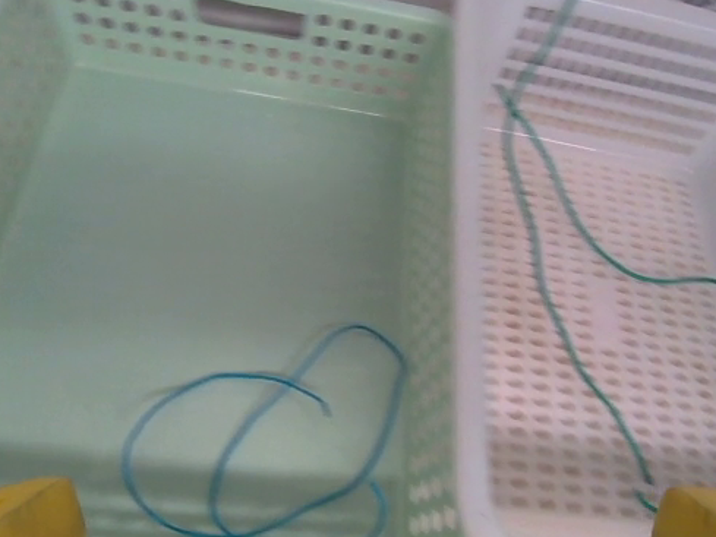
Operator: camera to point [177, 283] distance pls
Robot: 0.331 m.
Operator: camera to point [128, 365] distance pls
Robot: 0.304 m.
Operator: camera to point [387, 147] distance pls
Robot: 0.408 m.
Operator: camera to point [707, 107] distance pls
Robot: 0.410 m.
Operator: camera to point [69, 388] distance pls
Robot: 0.292 m.
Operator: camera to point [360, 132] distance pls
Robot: 0.410 m.
